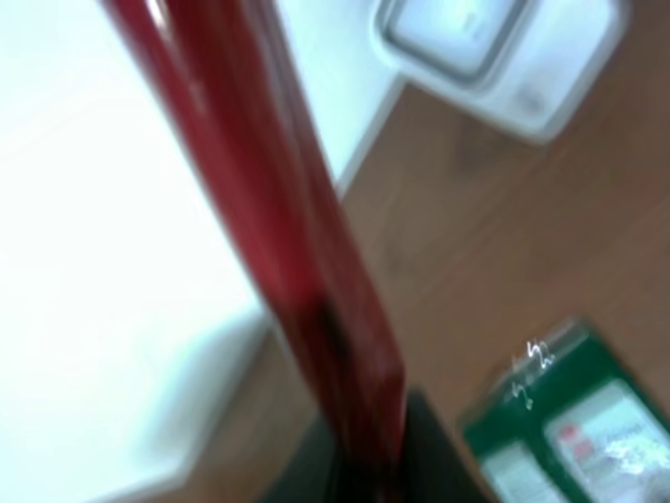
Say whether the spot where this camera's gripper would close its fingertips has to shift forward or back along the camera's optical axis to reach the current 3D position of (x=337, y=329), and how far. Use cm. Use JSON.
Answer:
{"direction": "back", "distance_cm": 3.1}

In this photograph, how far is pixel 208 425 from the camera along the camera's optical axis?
0.675 m

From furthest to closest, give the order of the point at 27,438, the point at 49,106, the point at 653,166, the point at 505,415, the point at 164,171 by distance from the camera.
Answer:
1. the point at 27,438
2. the point at 164,171
3. the point at 505,415
4. the point at 49,106
5. the point at 653,166

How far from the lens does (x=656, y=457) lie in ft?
0.794

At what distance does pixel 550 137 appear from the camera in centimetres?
29.6

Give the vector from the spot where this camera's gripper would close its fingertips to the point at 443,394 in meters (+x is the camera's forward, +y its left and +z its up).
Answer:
(0.271, -0.083, -0.084)

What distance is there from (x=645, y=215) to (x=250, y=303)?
0.402 meters

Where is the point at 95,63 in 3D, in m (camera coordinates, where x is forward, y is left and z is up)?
(0.275, 0.140, 0.110)

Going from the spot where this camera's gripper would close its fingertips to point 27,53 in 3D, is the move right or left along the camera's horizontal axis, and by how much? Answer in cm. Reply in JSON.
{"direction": "left", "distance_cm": 17.2}

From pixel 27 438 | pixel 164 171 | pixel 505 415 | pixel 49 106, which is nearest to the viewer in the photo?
pixel 49 106

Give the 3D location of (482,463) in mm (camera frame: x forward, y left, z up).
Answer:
(332, -111, -159)

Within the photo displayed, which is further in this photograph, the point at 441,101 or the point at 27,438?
the point at 27,438

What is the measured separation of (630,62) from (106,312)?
45.4 centimetres

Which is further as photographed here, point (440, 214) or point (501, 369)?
point (440, 214)

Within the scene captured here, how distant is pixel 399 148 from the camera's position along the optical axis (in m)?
0.394

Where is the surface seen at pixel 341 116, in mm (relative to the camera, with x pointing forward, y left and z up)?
(396, -6, 117)

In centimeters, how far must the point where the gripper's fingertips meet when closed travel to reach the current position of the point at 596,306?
24.2

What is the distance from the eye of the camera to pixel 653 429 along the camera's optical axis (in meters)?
0.245

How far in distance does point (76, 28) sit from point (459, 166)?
0.861 ft

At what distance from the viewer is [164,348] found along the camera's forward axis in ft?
1.675

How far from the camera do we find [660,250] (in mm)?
249

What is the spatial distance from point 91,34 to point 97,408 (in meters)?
0.422

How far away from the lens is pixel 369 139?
0.420 meters

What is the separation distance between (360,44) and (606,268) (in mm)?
243

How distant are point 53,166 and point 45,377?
0.244 metres

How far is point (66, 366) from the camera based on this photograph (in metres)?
0.455

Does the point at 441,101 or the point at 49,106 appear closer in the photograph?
the point at 49,106
